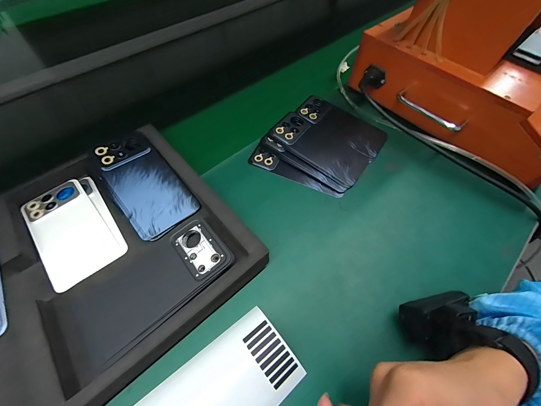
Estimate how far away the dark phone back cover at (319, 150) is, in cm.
40.2
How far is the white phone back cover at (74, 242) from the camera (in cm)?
31.3
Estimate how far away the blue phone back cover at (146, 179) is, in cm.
32.7
